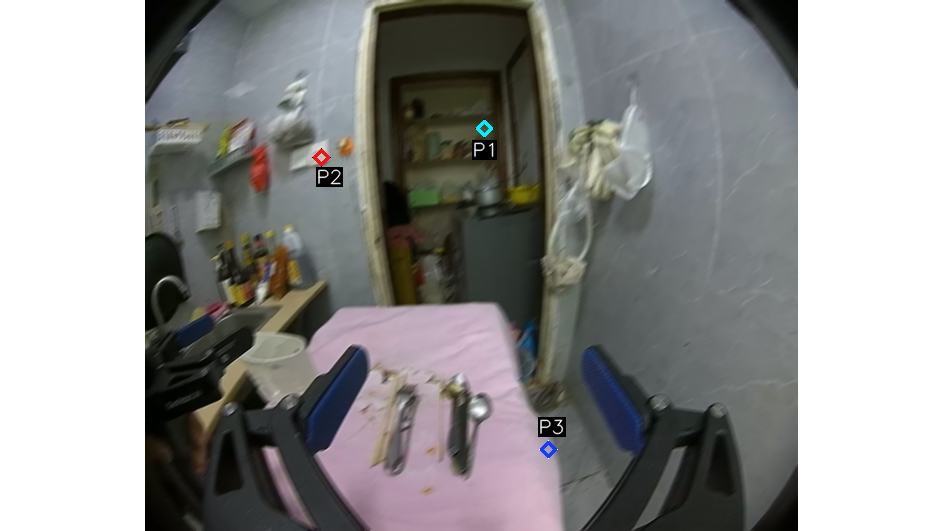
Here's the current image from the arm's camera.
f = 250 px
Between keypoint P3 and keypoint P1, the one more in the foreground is keypoint P3.
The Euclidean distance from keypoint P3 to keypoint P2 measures 1051 mm.
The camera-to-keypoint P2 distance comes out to 722 mm.
